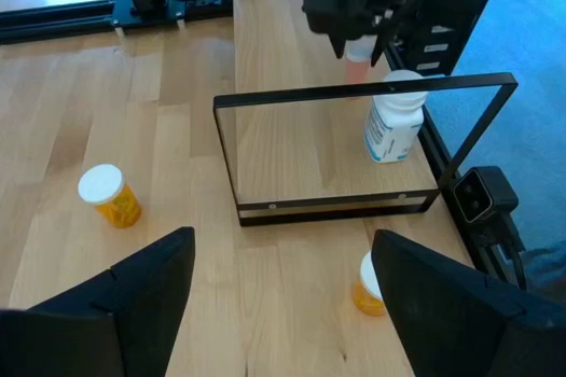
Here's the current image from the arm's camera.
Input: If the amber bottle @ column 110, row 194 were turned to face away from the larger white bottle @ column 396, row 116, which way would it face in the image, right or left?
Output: left
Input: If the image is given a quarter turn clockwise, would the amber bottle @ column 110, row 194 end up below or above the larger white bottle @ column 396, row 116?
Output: above
